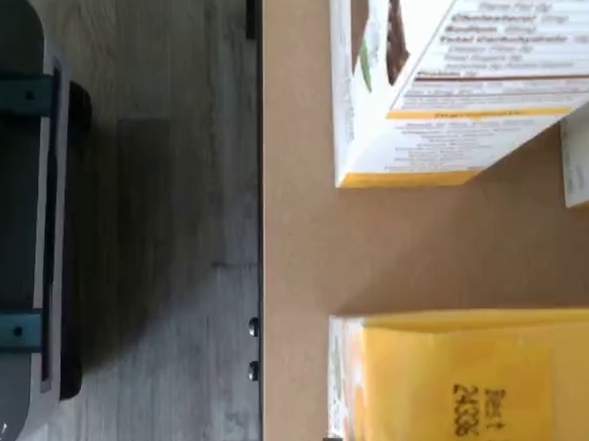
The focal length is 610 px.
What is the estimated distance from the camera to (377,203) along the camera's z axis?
246mm

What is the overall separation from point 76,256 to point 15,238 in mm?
335

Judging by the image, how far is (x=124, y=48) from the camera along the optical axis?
3.351 ft

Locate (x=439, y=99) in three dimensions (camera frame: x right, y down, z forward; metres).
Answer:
(0.034, -0.028, 0.143)

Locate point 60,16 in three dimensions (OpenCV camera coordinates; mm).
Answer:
(-387, -337, 1025)

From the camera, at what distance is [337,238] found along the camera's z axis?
0.798 feet

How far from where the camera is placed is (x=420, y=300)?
0.790 feet

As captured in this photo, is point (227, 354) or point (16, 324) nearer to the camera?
point (16, 324)

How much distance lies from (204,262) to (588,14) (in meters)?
0.90

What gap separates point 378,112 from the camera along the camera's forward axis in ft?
0.50

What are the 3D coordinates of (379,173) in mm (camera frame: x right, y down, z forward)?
(31, -17, 219)

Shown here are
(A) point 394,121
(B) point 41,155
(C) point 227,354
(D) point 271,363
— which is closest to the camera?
(A) point 394,121

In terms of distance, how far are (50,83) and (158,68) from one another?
15.95 inches

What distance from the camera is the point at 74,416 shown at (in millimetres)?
924

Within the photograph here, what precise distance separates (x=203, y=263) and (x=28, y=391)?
39.4cm

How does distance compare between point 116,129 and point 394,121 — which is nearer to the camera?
point 394,121

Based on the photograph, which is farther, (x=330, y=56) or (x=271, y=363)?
(x=330, y=56)

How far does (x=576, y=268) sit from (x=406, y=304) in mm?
70

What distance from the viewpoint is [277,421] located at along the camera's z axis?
0.23m

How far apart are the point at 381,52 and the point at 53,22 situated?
1017mm

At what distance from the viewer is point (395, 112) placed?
15.2 cm

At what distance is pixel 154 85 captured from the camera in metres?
1.01

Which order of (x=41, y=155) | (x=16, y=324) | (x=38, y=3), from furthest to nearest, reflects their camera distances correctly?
(x=38, y=3) > (x=41, y=155) > (x=16, y=324)
